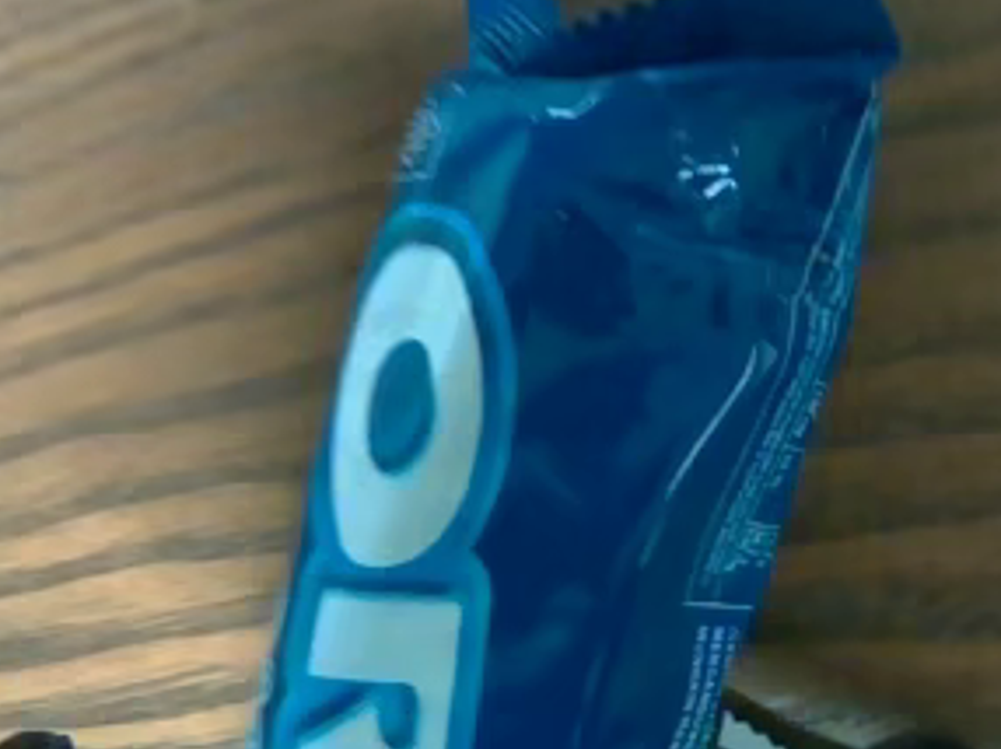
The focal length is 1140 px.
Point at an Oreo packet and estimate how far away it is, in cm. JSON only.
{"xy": [572, 463], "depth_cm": 9.8}
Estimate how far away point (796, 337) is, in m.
0.101
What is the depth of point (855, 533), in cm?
12.9
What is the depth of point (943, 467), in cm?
12.6
